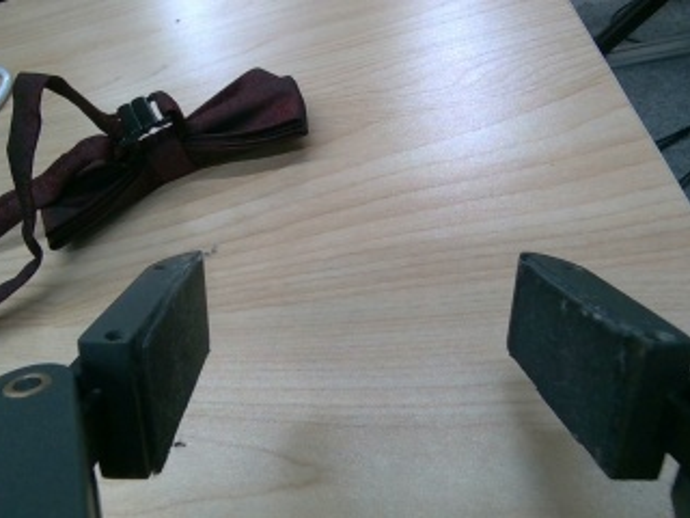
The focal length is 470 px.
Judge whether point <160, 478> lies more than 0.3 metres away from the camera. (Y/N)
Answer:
N.
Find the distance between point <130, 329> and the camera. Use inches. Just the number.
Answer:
2.7
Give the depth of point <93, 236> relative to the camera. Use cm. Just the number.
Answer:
19.0
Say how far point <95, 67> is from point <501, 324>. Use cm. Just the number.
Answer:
30.6
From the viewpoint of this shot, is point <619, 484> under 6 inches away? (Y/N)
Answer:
Y.
